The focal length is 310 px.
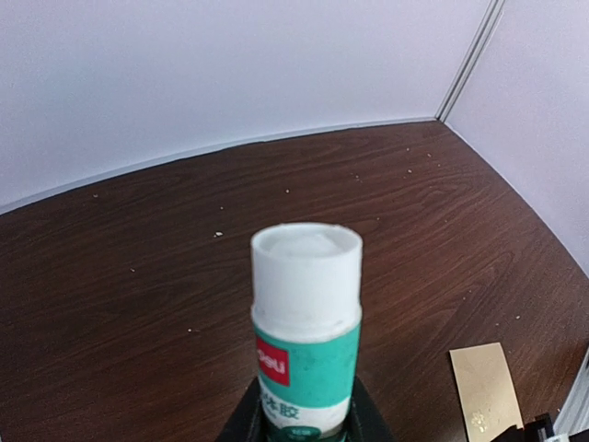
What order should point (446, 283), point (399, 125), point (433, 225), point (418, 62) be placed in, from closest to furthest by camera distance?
point (446, 283) < point (433, 225) < point (418, 62) < point (399, 125)

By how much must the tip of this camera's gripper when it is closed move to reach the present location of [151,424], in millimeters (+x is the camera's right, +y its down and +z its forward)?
(-155, 144, 155)

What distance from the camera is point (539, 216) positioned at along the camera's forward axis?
656 millimetres

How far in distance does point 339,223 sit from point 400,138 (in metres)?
0.350

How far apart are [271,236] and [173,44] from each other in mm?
443

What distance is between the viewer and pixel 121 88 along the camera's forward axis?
36.9 centimetres

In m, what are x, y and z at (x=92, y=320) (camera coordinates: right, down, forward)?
(-0.247, 0.106, 0.296)

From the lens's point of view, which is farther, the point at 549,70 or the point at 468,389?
the point at 549,70

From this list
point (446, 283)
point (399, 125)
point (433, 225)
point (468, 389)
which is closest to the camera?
point (468, 389)

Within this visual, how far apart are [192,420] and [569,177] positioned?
934mm

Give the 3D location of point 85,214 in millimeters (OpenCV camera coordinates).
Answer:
(-322, -24, 382)

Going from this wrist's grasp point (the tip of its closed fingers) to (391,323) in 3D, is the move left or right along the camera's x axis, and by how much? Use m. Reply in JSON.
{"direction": "right", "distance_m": 0.115}

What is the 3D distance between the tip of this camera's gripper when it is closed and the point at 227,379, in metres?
0.246

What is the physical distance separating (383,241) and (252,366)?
10.74 inches

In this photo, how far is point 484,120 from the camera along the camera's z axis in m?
0.767

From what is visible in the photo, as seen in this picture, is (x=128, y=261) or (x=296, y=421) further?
(x=128, y=261)

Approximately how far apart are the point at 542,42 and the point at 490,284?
0.649 metres

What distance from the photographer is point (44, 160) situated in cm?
36.3

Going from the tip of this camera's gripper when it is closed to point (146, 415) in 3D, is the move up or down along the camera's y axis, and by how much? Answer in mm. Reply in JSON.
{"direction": "down", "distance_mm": 137}

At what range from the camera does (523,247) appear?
551 millimetres

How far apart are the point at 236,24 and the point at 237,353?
454 millimetres

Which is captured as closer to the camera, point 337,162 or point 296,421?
point 296,421

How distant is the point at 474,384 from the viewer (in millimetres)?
342

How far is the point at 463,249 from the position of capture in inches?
19.78

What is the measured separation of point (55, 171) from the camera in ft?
1.273

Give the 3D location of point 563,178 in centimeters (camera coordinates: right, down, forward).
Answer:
(68.8, -13.7, 61.0)

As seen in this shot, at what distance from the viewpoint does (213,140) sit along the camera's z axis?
537mm
